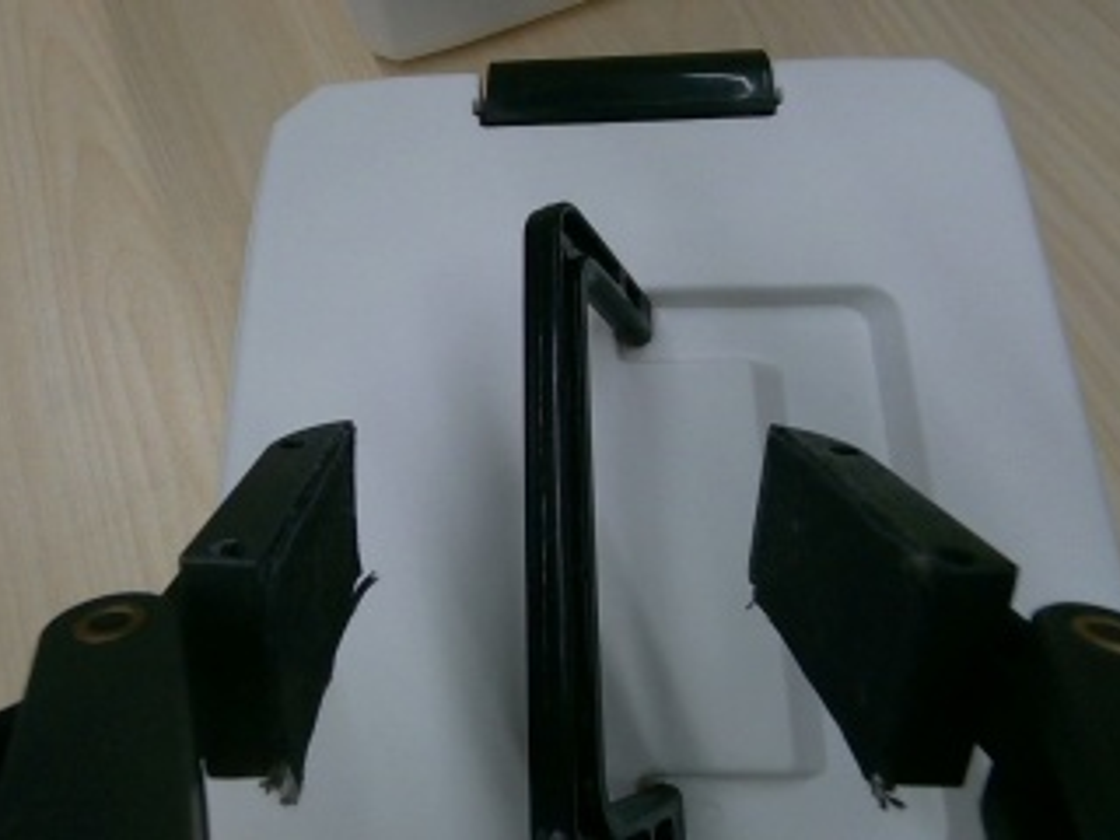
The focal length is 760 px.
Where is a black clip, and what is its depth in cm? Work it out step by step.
Location: (624, 85)
Opposite edges: (480, 94), (770, 82)
Span in the image = sqrt((770 - 480)**2 + (94 - 82)**2) = 290 px
Physical span ~ 6.8 cm
Distance from the camera = focal length * physical span / span in the image = 760 * 6.8 / 290 = 17.8 cm
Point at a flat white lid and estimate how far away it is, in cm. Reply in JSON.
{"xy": [407, 260], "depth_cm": 17.1}
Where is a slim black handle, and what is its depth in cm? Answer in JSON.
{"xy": [554, 526], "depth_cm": 10.8}
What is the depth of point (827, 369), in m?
0.161
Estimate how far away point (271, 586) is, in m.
0.069
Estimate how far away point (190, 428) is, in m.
0.191
